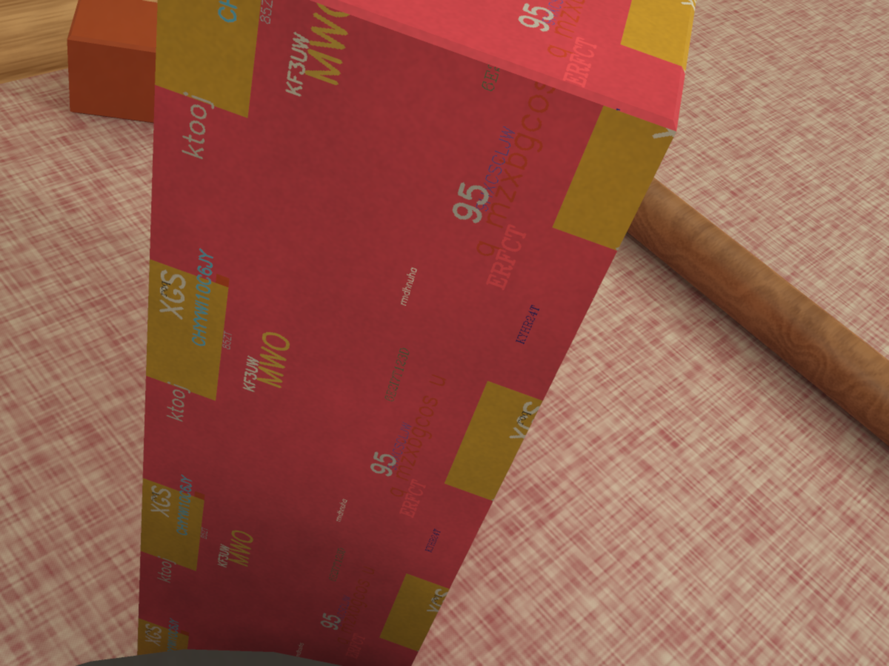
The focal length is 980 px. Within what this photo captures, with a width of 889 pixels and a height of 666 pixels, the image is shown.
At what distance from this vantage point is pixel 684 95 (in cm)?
52.5

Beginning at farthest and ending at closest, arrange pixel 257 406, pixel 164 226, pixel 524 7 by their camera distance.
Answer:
pixel 257 406, pixel 164 226, pixel 524 7

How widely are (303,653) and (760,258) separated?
29.6 centimetres

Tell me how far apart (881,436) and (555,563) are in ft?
0.487

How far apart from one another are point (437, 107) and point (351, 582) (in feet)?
0.375

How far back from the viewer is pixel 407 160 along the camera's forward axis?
0.127 metres

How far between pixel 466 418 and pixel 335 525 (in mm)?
45

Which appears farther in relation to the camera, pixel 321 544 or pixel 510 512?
pixel 510 512

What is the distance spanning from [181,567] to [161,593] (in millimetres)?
16

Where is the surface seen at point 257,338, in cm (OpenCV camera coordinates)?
(-3.0, 0.1, 15.8)

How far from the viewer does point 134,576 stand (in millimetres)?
271

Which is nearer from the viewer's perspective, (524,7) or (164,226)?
(524,7)

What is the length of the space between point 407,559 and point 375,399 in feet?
0.146

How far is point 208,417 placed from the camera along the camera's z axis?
0.176 m

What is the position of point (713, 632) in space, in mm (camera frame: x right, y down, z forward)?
(83, 92, 304)

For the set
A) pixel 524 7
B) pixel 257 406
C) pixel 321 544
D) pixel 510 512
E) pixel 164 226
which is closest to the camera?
pixel 524 7

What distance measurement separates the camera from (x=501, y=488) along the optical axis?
32.1 cm

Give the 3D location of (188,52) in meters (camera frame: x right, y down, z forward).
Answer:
(-0.032, -0.036, 0.125)

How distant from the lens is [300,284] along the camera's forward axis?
0.483 feet

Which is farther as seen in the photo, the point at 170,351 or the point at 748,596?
the point at 748,596

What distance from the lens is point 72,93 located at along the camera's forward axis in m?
0.389

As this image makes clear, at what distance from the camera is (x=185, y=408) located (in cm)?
17.5

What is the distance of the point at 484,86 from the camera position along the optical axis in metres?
0.117
